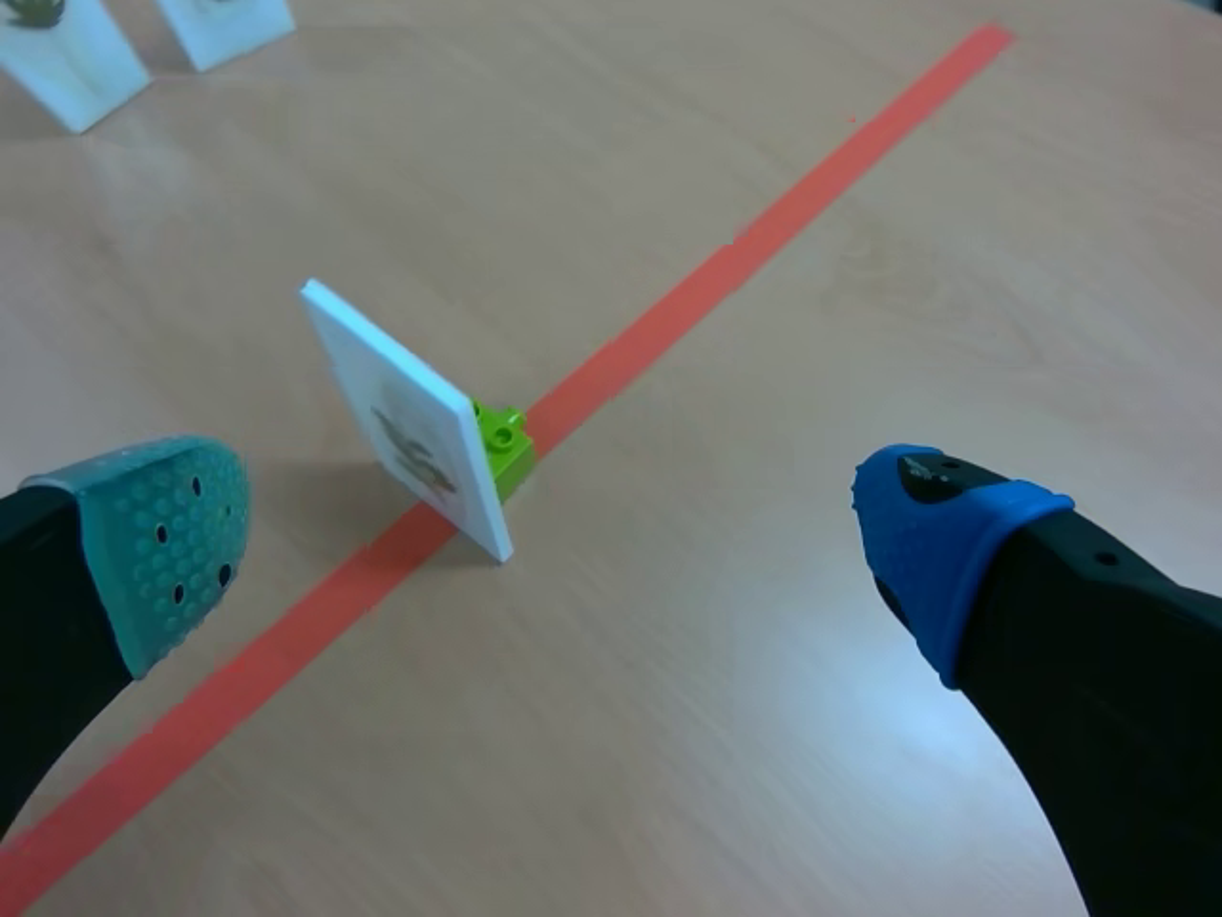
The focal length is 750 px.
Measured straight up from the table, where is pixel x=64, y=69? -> 3.4 cm.
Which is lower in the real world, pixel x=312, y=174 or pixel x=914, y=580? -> Pixel x=312, y=174.
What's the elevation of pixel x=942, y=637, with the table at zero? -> 16.2 cm.
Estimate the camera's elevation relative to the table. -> 25.7 cm.
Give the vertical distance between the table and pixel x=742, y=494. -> 0.0 cm.
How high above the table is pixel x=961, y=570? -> 17.1 cm.
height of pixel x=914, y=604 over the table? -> 15.9 cm.
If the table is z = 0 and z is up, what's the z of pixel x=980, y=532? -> 17.7 cm.
